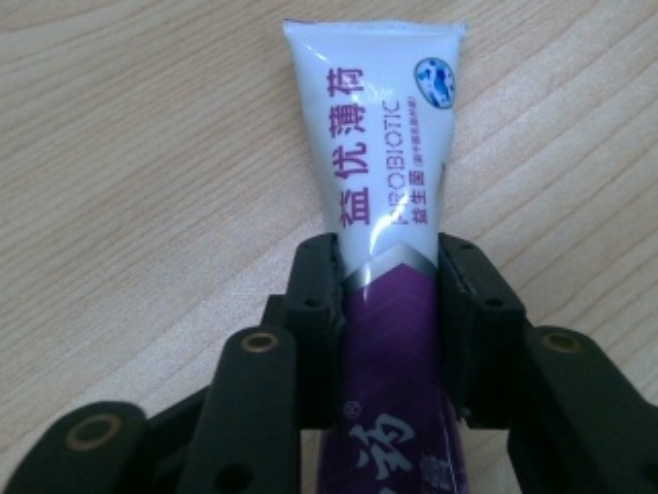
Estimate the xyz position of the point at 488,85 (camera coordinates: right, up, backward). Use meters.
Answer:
(0.044, 0.044, -0.121)

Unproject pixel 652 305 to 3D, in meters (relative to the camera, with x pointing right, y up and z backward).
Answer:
(0.082, -0.015, -0.110)

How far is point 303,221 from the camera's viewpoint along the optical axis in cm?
11.9

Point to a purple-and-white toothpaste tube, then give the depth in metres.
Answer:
(383,217), 0.088 metres

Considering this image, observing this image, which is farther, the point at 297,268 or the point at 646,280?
the point at 646,280

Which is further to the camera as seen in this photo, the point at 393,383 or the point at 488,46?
the point at 488,46

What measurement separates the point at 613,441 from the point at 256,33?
0.413ft

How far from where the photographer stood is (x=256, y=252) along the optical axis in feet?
0.390

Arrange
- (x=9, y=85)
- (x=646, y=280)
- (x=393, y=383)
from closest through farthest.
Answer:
(x=393, y=383) → (x=646, y=280) → (x=9, y=85)

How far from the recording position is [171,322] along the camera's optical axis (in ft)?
0.386

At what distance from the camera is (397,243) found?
0.285ft

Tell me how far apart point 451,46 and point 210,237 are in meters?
0.075

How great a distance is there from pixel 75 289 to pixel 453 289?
0.326ft

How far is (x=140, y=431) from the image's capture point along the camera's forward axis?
5.6cm

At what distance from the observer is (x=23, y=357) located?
4.70 inches

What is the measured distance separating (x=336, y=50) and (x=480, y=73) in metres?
0.052

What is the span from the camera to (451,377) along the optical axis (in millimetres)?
81

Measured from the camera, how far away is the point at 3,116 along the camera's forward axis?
0.426ft
